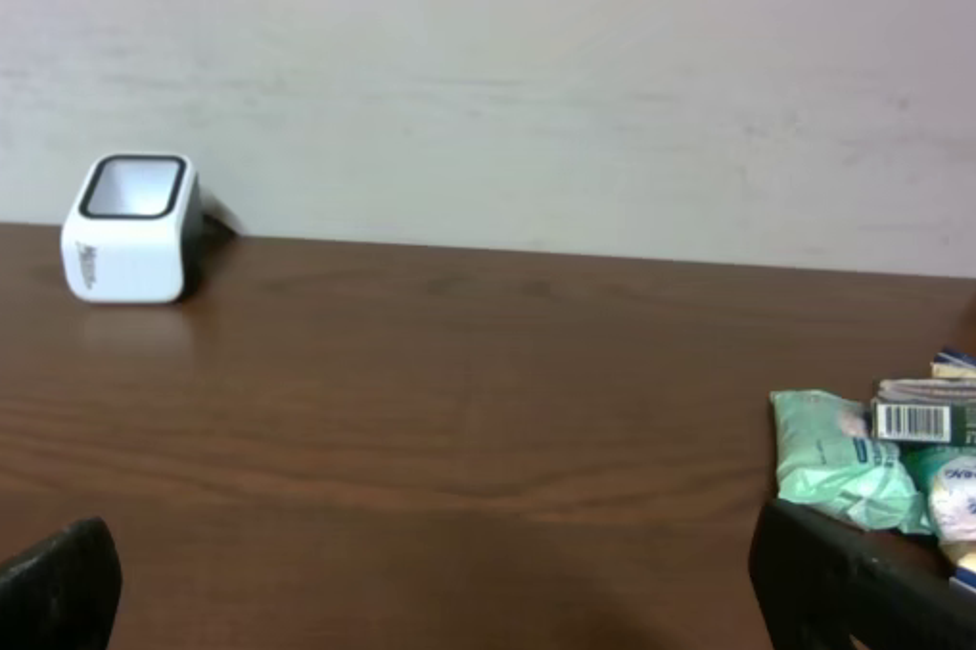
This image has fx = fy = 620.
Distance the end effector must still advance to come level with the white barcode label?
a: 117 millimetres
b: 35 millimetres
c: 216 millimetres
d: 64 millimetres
c

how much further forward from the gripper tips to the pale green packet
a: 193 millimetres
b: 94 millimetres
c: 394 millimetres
a

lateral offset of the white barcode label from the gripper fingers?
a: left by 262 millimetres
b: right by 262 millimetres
b

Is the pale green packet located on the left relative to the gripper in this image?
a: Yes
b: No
b

